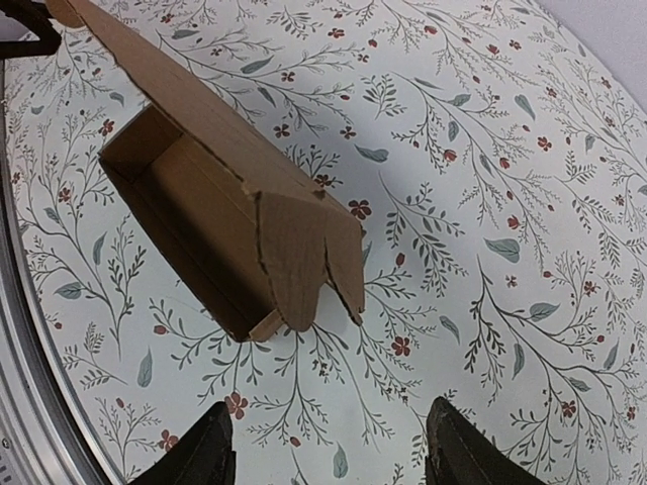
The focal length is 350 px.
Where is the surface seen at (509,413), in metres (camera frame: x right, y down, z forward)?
(0.140, 0.132, 0.214)

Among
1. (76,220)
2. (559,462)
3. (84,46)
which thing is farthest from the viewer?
(84,46)

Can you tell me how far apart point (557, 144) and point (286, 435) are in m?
0.351

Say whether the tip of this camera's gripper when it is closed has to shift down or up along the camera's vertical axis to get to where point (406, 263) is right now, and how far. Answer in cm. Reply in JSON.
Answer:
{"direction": "up", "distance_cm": 3.6}

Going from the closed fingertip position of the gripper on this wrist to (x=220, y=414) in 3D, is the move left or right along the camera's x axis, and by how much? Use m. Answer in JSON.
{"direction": "left", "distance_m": 0.030}

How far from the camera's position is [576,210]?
26.1 centimetres

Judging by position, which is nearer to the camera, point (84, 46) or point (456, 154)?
point (456, 154)

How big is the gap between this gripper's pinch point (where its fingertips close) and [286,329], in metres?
0.142

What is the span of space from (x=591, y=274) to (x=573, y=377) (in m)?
0.093

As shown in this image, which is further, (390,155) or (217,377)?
(390,155)

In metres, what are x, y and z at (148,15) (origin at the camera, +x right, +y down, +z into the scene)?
(-0.221, -0.281, 0.329)

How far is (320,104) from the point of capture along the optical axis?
0.284 m

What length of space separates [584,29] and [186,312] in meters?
0.582

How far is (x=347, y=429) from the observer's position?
21.3 centimetres

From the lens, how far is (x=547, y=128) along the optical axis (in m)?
0.285

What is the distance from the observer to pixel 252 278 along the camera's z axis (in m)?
0.237

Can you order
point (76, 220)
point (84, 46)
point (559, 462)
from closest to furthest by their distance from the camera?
point (559, 462) → point (76, 220) → point (84, 46)

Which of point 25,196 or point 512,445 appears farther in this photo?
point 25,196

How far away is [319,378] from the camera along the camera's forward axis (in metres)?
0.223

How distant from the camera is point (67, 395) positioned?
0.694 ft

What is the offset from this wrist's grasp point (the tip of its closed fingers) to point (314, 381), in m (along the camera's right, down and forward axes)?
(-0.008, 0.044, 0.129)

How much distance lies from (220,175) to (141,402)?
0.613 ft

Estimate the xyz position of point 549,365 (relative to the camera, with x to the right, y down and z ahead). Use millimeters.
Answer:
(179, 100, 223)

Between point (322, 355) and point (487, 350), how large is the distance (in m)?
0.122

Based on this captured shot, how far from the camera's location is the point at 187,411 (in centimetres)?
21.3

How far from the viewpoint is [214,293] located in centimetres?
22.3

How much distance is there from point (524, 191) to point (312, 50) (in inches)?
9.37
